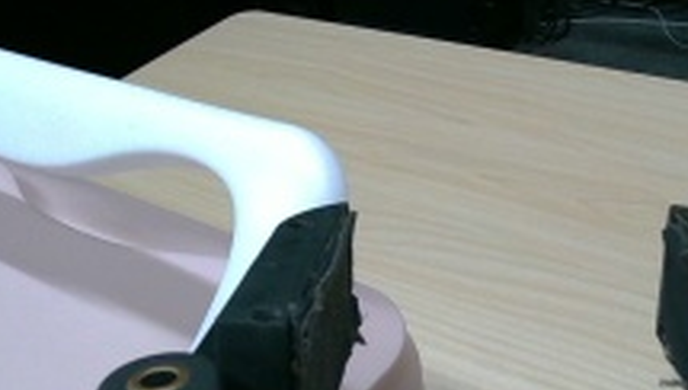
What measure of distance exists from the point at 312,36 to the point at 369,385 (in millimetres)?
560

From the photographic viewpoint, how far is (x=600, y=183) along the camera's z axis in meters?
0.431

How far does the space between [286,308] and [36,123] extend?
0.171 m

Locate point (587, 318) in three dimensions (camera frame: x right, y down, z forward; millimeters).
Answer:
(127, 64, 347)

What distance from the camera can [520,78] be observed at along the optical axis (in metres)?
0.554

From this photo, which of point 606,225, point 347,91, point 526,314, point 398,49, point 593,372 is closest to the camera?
point 593,372

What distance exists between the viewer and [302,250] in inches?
3.37

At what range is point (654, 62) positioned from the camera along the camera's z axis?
5.709 feet

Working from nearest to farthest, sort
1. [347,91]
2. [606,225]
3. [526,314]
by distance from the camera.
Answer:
[526,314] → [606,225] → [347,91]

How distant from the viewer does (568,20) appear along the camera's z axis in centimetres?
200.8

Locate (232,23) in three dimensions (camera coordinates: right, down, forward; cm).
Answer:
(-11.1, -17.5, 74.2)

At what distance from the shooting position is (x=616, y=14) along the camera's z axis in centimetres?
198.1

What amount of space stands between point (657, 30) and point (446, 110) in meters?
1.608

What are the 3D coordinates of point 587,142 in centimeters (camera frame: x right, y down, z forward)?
(17.0, -3.7, 46.9)

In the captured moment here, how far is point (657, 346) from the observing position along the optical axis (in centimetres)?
32.3

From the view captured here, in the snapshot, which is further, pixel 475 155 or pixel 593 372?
pixel 475 155

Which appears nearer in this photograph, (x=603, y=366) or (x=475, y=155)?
(x=603, y=366)

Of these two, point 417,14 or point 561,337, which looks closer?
point 561,337

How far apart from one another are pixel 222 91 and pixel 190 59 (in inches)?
3.37

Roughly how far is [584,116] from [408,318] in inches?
8.81

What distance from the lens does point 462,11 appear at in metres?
1.730

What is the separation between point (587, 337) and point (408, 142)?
218mm

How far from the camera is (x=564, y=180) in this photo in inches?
17.31
